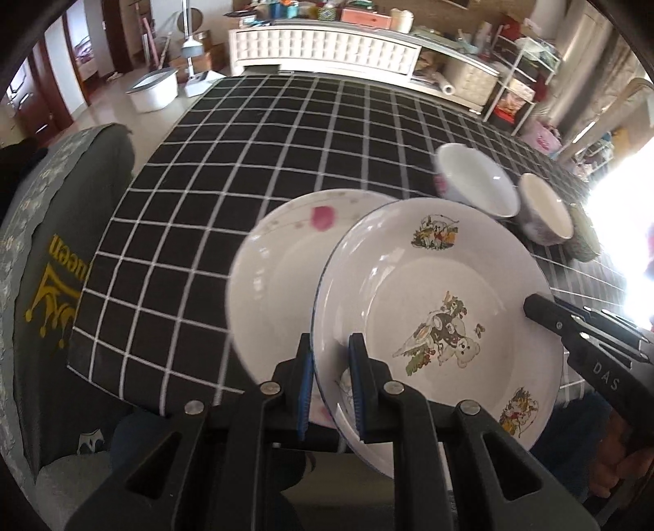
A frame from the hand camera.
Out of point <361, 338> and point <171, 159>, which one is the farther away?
point <171, 159>
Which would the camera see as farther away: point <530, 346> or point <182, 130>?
point <182, 130>
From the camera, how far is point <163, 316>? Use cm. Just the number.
18.8
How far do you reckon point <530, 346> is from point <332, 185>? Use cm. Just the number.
24.9
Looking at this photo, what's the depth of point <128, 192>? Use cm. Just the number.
23.7
